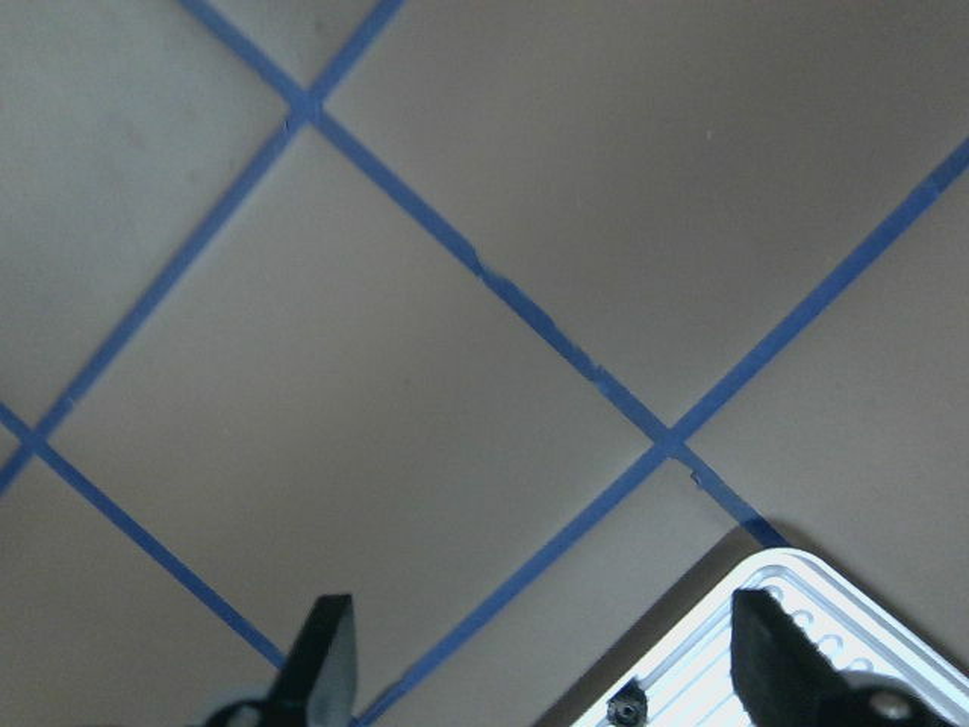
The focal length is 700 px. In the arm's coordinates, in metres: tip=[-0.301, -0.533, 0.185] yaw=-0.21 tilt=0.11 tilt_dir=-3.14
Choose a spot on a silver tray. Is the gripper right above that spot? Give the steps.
Silver tray: pixel (850, 608)
Going straight down, the gripper lands at: (553, 427)
Error right in the picture: about 0.145 m
Error up in the picture: about -0.091 m
Picture right, in the arm's axes = (cos(yaw), sin(yaw)) = (cos(-0.21), sin(-0.21)) = (0.978, -0.208)
Picture up, in the arm's axes = (-sin(yaw), cos(yaw)) = (0.208, 0.978)
Move = error right * picture right + error up * picture up = 0.145 * (0.978, -0.208) + (-0.091) * (0.208, 0.978) = (0.123, -0.119) m
New position = tip + move = (-0.301, -0.533) + (0.123, -0.119) = (-0.178, -0.652) m
Length of the move = sqrt(0.123^2 + (-0.119)^2) = 0.171 m
Lined up (within 0.02 m)? 0.171 >= 0.02, so no
